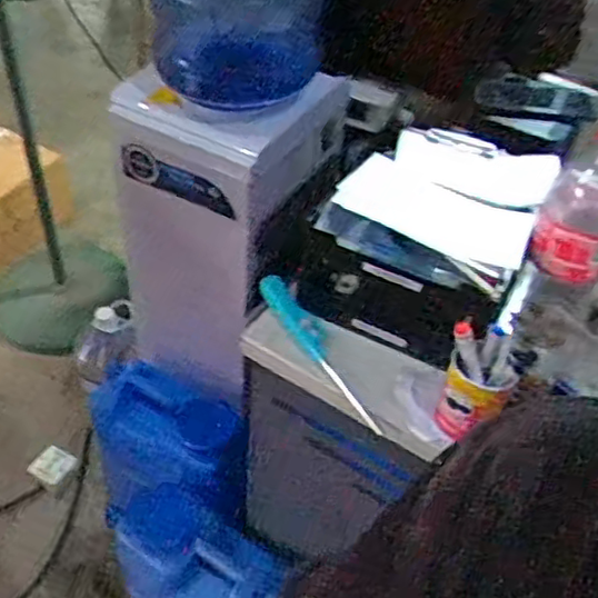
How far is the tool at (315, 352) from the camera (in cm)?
92.3
